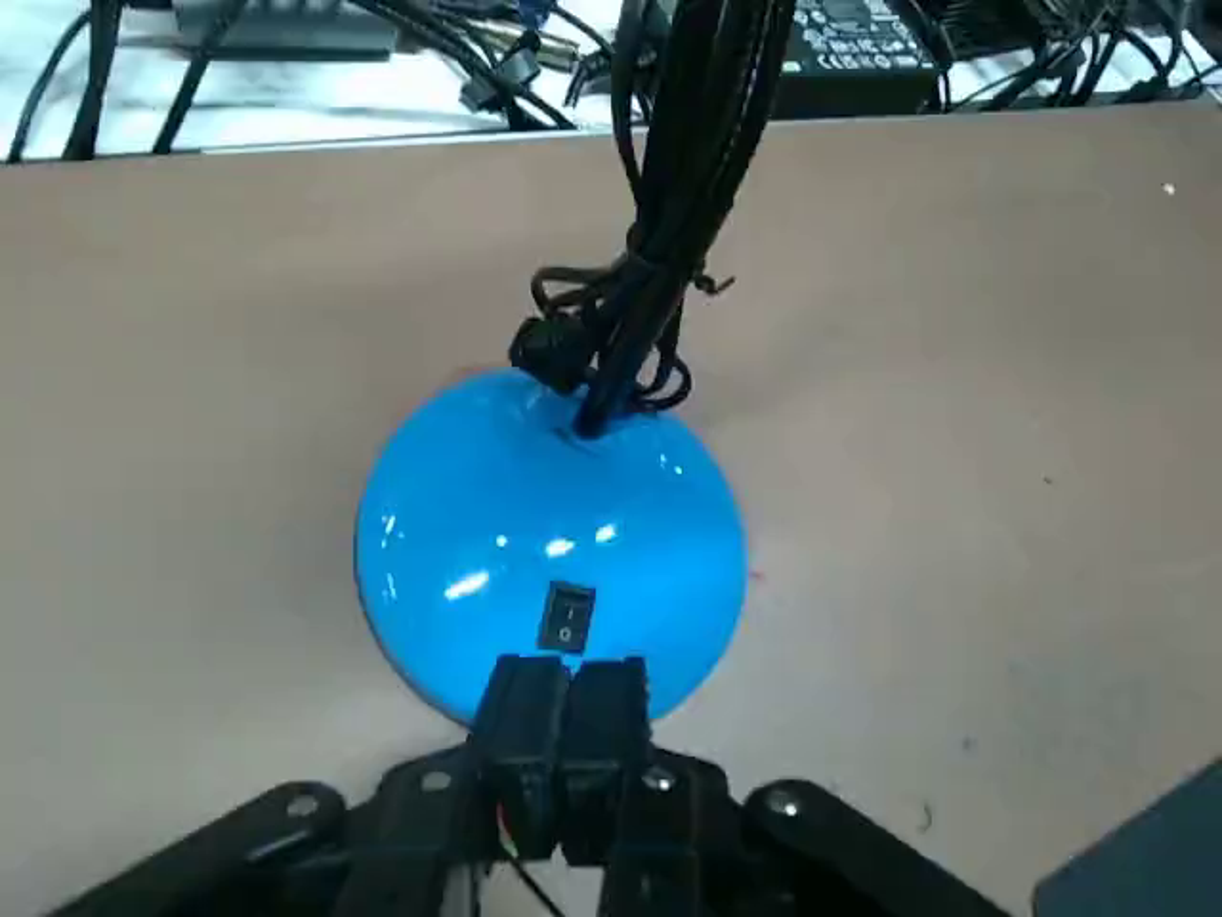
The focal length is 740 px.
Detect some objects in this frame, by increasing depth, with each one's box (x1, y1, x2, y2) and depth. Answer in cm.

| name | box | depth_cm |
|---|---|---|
| blue lamp base | [355, 369, 747, 722] | 25.7 |
| black power adapter | [773, 0, 939, 118] | 41.7 |

